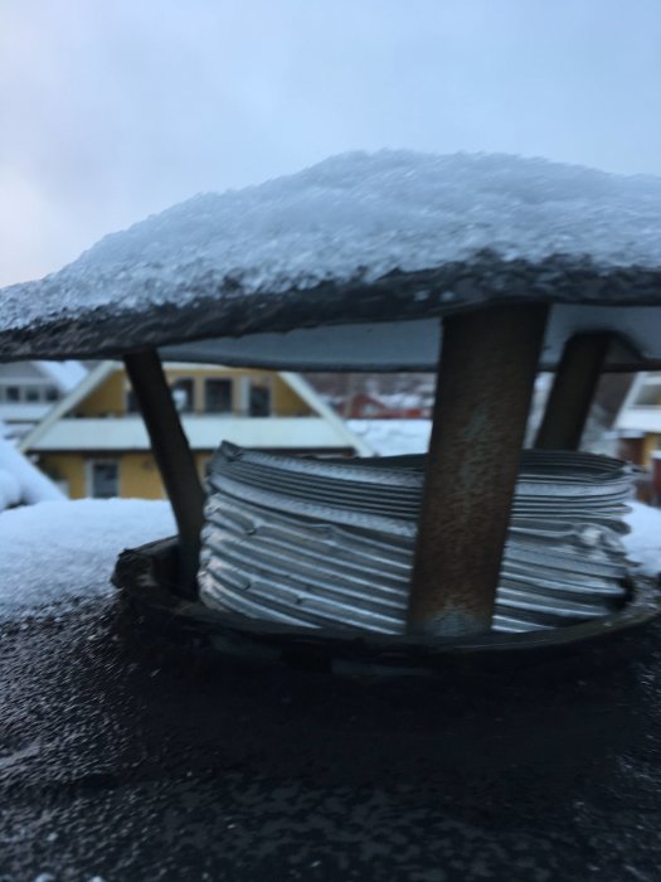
Operator: What's your best estimate of how long the rusty metal support post at <474, 465> is? No need to be exact. Say it as you would aloud.
Robot: nine centimetres
Operator: Estimate how far from the lens the rusty metal support post at <474, 465> is. No need to be exact. Say it as you would aloud.
Robot: thirty-four centimetres
Operator: Planning a pinch grasp: is the rusty metal support post at <474, 465> narrower than the 5 centimetres finger gap? Write 1 for yes and 0 for no.
Robot: 1
